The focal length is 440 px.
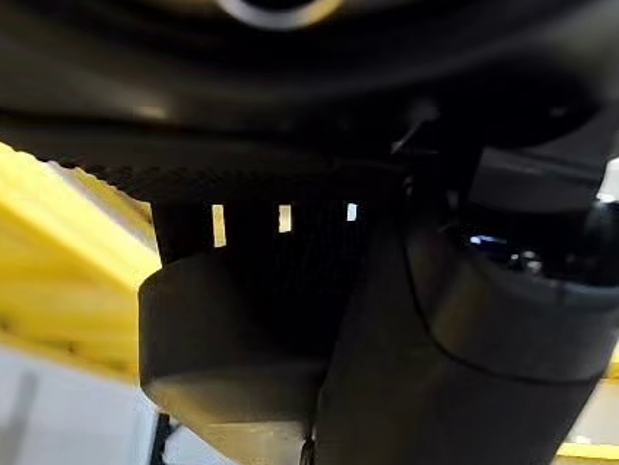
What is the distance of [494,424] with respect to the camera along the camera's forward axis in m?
0.062

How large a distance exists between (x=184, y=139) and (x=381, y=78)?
0.090 ft

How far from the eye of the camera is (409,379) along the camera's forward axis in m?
0.063

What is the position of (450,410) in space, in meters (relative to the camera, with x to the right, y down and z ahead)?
(0.020, 0.026, 0.062)

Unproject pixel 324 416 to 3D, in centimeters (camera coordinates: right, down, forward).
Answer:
(0.3, 3.6, 8.3)

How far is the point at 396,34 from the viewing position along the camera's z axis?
5.5cm

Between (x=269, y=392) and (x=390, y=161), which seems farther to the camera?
(x=269, y=392)

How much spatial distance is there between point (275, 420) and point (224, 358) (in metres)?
0.019

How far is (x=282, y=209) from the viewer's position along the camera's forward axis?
4.57 inches

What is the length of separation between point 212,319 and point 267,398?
0.073 ft

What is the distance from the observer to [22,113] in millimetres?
62

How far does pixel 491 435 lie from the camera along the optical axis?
6.3 centimetres

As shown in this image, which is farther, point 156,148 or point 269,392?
point 269,392

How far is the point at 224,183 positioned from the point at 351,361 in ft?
0.125

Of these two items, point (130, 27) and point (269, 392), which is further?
point (269, 392)

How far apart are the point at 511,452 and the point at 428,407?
0.017 m

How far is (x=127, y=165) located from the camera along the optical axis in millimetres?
70

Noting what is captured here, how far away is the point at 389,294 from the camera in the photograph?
67 mm

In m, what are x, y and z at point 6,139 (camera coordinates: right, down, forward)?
(-0.044, -0.013, 0.065)

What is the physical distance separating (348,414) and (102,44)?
6.7cm

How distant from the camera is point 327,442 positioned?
81 mm
